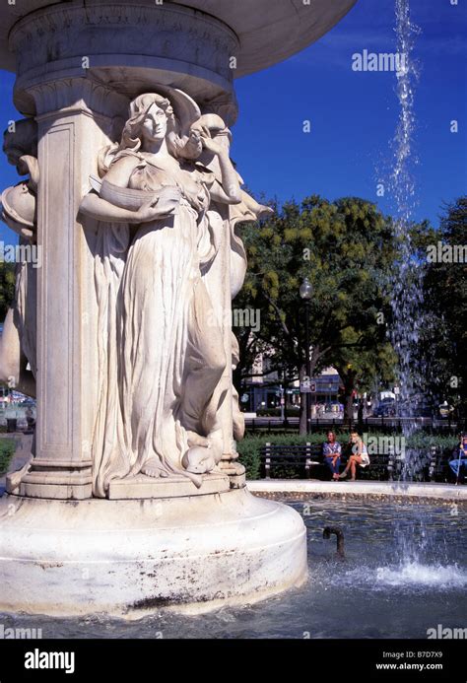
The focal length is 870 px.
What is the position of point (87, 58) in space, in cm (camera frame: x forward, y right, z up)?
(655, -110, 213)

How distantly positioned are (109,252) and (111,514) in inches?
77.6

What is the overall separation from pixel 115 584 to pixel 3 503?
53.6 inches

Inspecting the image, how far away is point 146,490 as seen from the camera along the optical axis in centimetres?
627

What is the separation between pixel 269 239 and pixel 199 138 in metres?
25.6

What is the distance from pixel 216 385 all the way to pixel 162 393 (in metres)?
0.45

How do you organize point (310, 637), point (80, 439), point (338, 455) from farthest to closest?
point (338, 455), point (80, 439), point (310, 637)

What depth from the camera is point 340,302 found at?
31.5 metres

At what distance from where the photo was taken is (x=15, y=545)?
590 cm

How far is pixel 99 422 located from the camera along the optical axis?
259 inches

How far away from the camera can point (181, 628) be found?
556 centimetres

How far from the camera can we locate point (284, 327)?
3155 centimetres

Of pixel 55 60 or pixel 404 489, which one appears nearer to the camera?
pixel 55 60

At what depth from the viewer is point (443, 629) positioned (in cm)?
556

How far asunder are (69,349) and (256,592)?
225cm

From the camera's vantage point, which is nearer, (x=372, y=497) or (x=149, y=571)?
(x=149, y=571)

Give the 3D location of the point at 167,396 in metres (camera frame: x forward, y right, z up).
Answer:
(6.59, -0.50, -0.42)

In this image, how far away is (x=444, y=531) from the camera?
370 inches

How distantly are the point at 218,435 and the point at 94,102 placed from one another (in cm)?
281

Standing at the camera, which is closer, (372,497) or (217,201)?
(217,201)

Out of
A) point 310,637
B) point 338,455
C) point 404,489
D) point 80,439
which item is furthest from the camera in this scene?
point 338,455

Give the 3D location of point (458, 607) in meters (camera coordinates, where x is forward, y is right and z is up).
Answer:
(6.18, 1.60, -1.89)

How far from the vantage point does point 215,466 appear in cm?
686
